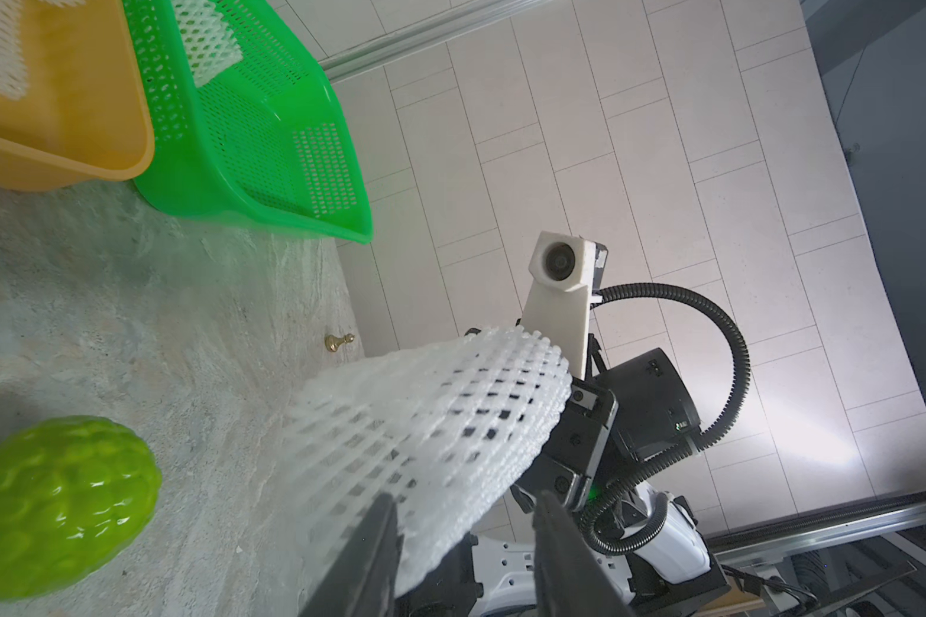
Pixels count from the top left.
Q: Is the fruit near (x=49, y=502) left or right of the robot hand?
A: Left
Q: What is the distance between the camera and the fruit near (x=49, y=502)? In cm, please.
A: 16.9 centimeters
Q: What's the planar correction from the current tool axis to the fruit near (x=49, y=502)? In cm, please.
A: 18.0 centimeters left / 6.8 centimeters down
